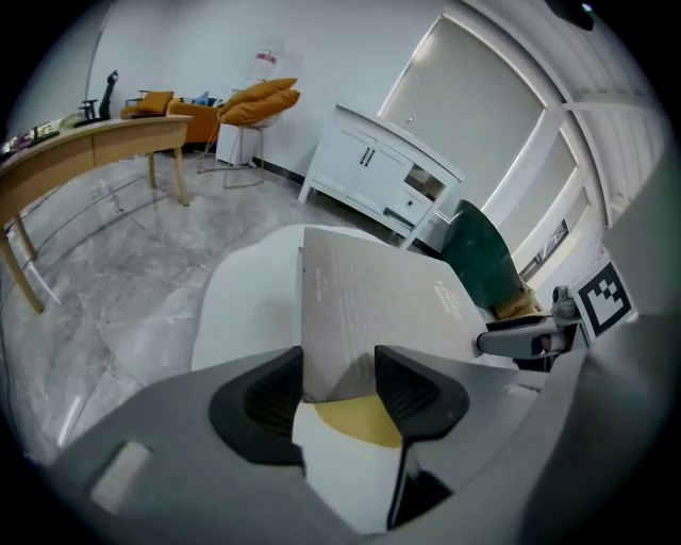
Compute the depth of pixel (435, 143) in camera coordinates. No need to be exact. Approximately 113cm
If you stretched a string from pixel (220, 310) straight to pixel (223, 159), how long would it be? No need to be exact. Approximately 178cm
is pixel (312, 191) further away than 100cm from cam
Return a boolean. True
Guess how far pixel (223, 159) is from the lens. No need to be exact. Approximately 118cm
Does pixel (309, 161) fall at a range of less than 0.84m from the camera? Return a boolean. False
